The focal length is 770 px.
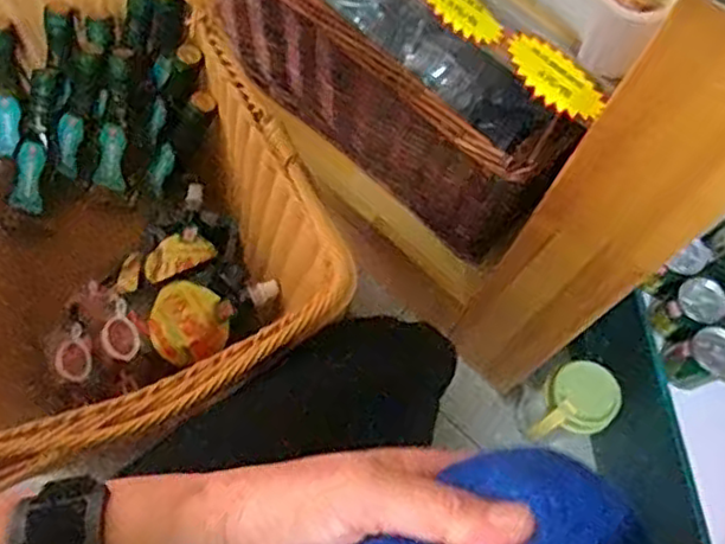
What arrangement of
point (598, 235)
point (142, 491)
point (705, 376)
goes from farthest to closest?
point (705, 376) > point (598, 235) > point (142, 491)

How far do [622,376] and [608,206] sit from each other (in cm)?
35.7

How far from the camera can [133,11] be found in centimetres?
74.8

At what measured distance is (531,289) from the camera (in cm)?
78.8

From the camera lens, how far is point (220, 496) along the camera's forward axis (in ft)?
0.940

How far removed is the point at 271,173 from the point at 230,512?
1.276ft

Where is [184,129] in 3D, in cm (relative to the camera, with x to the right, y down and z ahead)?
(-18.5, -14.7, 77.6)

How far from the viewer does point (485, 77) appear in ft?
2.600

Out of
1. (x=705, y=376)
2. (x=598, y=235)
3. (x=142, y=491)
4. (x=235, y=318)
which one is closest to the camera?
(x=142, y=491)

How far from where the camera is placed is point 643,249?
2.003 ft

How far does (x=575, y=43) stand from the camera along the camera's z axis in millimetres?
564

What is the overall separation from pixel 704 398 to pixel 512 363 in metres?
0.202

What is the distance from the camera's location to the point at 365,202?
3.203 ft

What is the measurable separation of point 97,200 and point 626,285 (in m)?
0.521

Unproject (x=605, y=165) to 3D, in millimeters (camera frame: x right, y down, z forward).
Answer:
(174, -77, 569)

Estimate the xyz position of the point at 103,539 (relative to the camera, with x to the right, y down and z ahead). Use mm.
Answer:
(-96, 99, 278)

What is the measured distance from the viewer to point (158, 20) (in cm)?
75.4

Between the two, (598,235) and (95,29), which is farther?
(95,29)

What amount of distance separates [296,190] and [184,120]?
241 mm

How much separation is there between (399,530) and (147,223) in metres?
0.598

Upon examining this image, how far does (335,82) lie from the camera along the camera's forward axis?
860 mm

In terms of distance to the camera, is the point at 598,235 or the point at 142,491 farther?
the point at 598,235

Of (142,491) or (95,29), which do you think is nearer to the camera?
(142,491)
